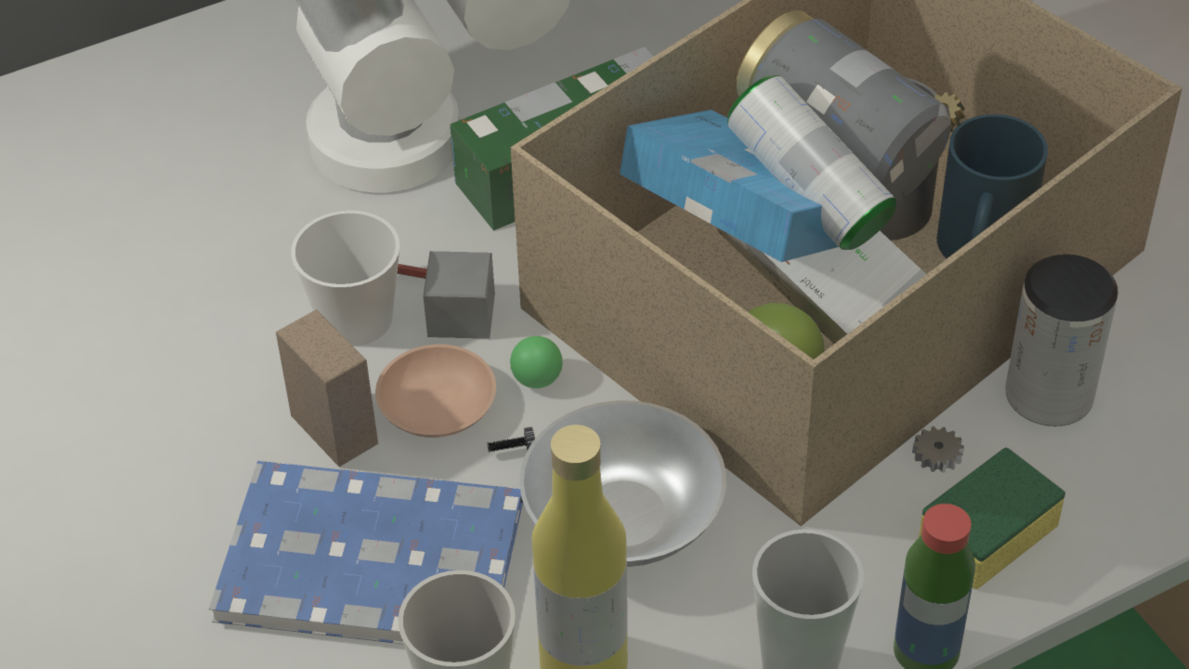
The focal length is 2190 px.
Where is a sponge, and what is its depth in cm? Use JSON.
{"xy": [1004, 511], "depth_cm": 152.5}
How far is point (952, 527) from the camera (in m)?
1.389
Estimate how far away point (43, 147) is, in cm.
185.8
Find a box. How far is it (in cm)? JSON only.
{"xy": [723, 184], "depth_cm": 158.9}
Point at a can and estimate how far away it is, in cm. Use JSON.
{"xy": [1060, 339], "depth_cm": 155.5}
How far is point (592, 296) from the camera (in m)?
1.622
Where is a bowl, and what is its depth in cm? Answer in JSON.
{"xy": [436, 390], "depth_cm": 165.7}
